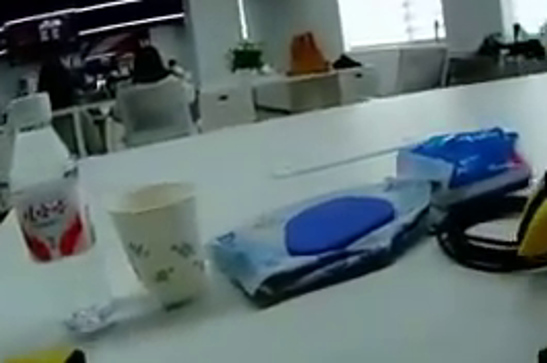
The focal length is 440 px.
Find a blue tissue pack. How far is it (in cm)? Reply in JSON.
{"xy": [318, 242], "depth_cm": 36.2}
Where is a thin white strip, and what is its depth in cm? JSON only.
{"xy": [168, 15], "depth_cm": 561.9}
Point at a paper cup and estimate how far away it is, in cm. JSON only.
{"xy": [153, 217], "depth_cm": 29.0}
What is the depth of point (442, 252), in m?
0.348
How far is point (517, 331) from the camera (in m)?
0.230
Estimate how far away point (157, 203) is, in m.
0.343
